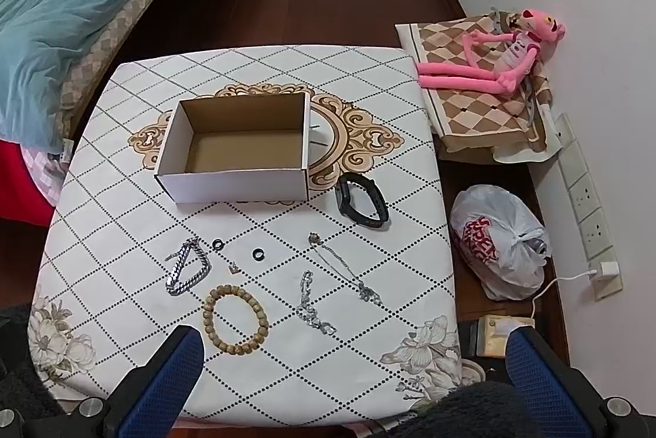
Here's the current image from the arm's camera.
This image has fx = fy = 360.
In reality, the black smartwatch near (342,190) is 2.9 inches wide.
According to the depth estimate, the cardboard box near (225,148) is 18.7 inches from the camera.
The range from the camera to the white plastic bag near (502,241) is 28.6 inches.
